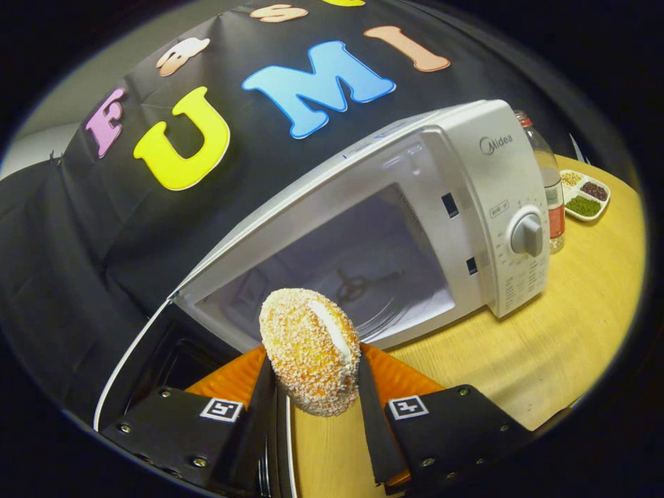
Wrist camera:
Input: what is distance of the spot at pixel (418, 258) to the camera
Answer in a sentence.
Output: In camera coordinates, the spot at pixel (418, 258) has a depth of 0.310 meters.
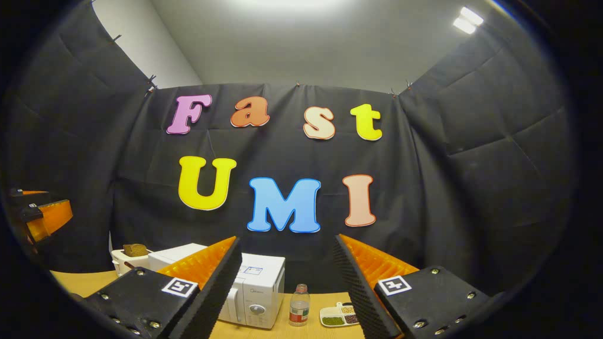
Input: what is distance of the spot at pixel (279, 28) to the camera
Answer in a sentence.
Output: In camera coordinates, the spot at pixel (279, 28) has a depth of 1.466 meters.
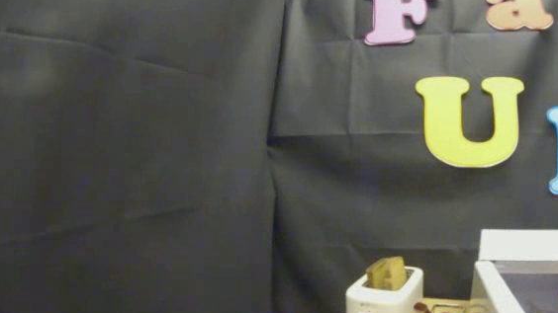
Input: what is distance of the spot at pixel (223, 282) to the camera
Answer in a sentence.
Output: In camera coordinates, the spot at pixel (223, 282) has a depth of 0.855 meters.
